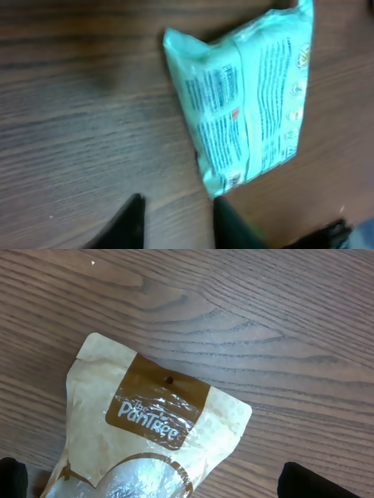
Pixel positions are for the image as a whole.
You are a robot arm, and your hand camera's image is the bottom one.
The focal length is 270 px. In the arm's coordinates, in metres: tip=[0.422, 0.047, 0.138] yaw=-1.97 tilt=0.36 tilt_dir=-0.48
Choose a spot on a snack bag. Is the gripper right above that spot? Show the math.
Snack bag: at (149, 437)
Spot straight below the gripper: (145, 407)
Gap right in the image ~ 0.004 m
Gap up in the image ~ -0.025 m
Image right, in the arm's axes = (cos(yaw), sin(yaw)) = (cos(-1.97), sin(-1.97)) = (-0.389, -0.921)
Image up, in the arm's axes = (-sin(yaw), cos(yaw)) = (0.921, -0.389)
Move = gap right * image right + gap up * image up = 0.004 * (-0.389, -0.921) + (-0.025) * (0.921, -0.389) = (-0.025, 0.006) m
Target = tip + move = (0.422, 0.047) + (-0.025, 0.006) = (0.397, 0.053) m
Distance to move = sqrt((-0.025)**2 + 0.006**2) = 0.026 m
Lined up (within 0.02 m)? 0.026 >= 0.02, so no
